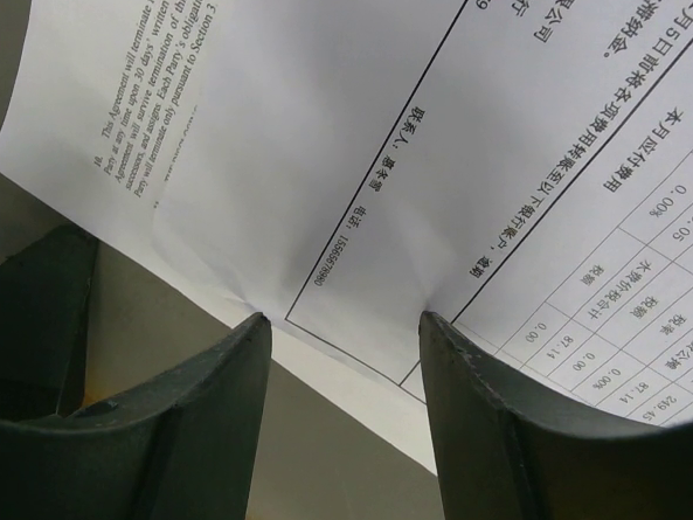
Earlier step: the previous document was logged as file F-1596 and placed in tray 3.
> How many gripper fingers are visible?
Two
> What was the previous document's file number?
F-1596
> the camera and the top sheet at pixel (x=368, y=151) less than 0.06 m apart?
no
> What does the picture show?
Two black gripper fingers are at the lower edge of printed paper with Chinese and English text, above a dull grey-brown surface.
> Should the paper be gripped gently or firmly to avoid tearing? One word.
Gently
